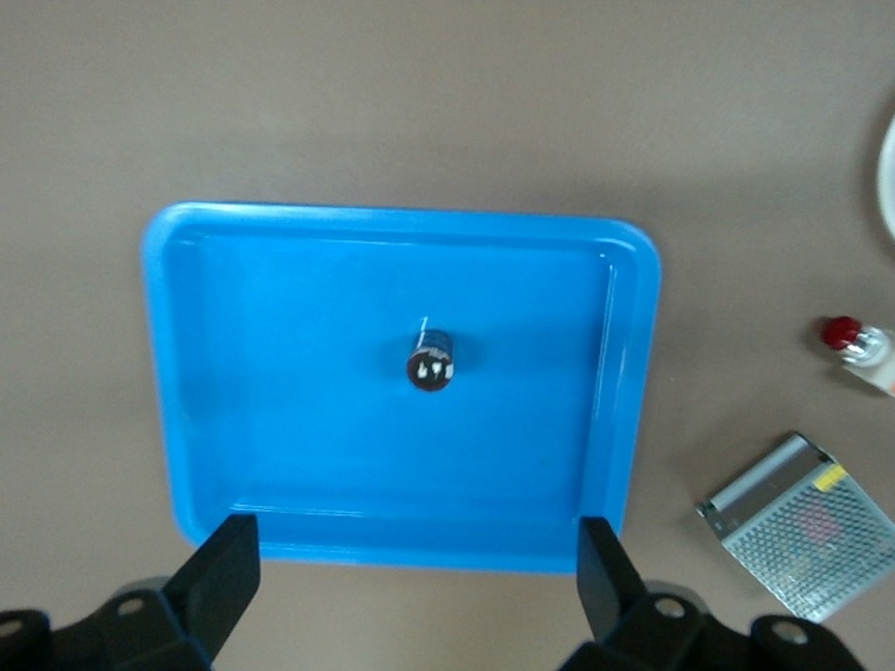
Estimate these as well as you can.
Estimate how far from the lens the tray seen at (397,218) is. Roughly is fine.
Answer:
About 13 in from the camera.
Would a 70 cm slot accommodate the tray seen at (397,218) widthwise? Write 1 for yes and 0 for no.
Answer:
1
